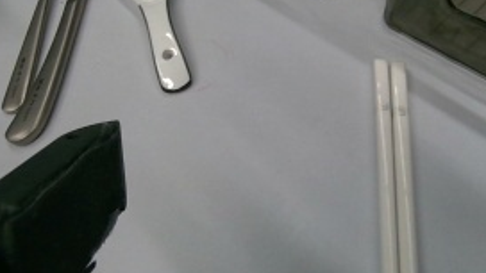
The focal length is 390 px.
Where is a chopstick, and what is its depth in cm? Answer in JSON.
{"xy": [392, 109], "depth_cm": 19.1}
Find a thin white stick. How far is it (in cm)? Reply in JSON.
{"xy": [388, 238], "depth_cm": 15.6}
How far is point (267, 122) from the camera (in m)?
0.195
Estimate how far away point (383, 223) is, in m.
0.160
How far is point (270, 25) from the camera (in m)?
0.235
